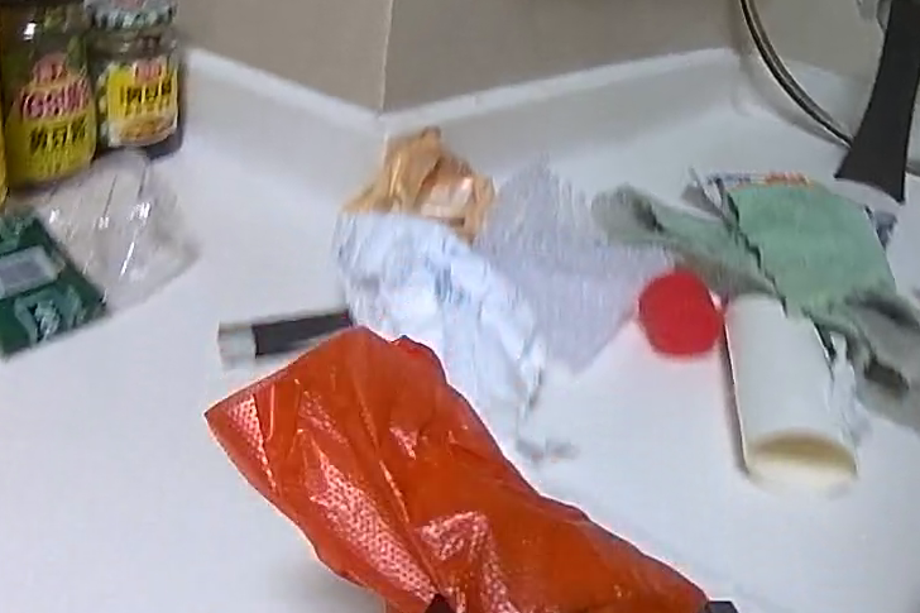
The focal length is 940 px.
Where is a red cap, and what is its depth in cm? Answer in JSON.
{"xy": [676, 314], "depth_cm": 43.8}
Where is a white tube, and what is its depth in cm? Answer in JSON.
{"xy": [782, 413], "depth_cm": 37.0}
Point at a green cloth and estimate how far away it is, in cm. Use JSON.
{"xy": [803, 249], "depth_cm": 45.2}
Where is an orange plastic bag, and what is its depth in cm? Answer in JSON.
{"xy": [512, 588], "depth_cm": 14.7}
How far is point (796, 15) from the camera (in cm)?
79.8
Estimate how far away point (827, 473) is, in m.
0.372
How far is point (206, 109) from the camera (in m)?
0.561
